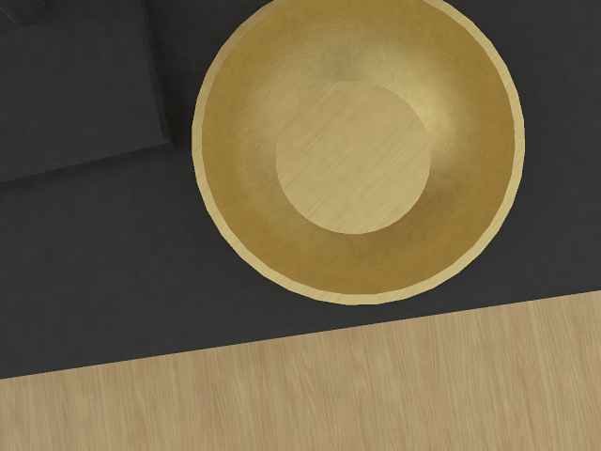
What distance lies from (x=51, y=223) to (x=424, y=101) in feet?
0.446

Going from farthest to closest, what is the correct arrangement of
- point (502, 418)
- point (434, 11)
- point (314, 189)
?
1. point (502, 418)
2. point (314, 189)
3. point (434, 11)

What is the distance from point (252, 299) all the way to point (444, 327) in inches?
27.98

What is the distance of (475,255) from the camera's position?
9.08 inches

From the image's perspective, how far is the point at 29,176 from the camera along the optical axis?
258 millimetres

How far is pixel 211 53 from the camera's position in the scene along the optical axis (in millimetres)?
274

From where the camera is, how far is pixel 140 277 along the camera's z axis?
0.266 m

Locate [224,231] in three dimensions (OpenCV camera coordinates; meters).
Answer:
(-0.023, 0.002, 0.233)

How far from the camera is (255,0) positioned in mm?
276

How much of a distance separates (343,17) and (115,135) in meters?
0.084

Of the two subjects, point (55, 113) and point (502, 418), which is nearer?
point (55, 113)

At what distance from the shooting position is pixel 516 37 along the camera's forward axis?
27.2cm

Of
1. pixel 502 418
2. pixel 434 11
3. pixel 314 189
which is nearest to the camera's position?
pixel 434 11

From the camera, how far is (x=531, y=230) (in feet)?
0.870

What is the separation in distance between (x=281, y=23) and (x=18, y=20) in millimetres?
87

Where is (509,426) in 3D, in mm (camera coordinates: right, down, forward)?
(251, 241, 928)

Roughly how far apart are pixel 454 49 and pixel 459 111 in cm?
2.1

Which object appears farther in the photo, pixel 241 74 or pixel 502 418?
pixel 502 418

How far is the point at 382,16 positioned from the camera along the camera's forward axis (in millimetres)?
252

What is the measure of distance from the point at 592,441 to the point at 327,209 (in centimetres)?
78.9

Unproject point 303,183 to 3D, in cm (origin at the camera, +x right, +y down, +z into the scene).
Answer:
(0.1, -1.4, 26.4)

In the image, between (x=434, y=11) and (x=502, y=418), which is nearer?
(x=434, y=11)

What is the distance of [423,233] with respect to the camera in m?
0.255
